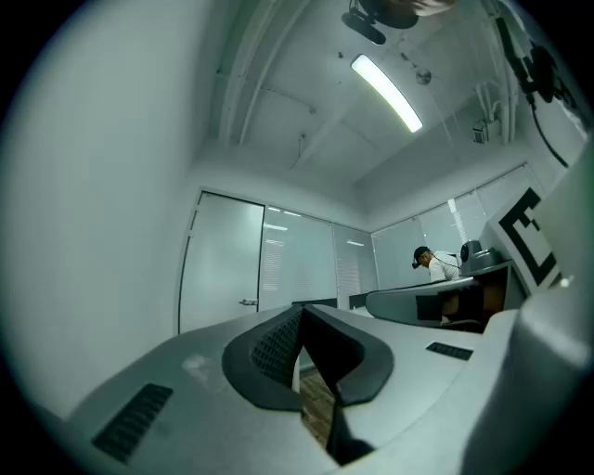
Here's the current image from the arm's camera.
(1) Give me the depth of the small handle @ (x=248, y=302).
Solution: Around 1.47 m.
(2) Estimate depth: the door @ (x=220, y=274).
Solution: Around 1.42 m.
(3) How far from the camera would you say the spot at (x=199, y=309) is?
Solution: Around 1.19 m.
